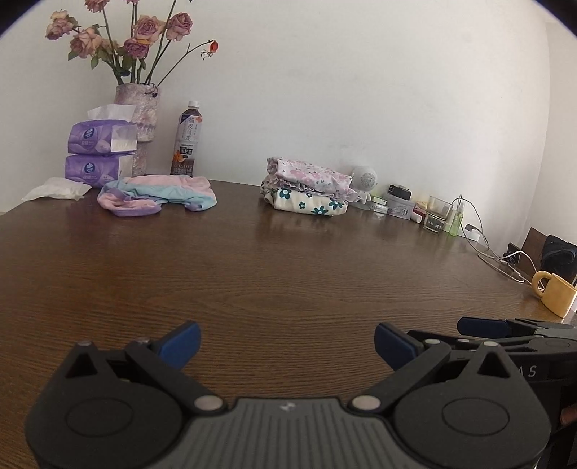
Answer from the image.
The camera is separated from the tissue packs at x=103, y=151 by 0.392 m.
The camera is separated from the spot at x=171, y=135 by 0.631 m.
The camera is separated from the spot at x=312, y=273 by 0.310 m.
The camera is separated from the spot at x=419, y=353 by 0.091 m.
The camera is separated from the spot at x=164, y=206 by 0.415 m.
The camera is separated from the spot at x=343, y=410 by 0.057 m.
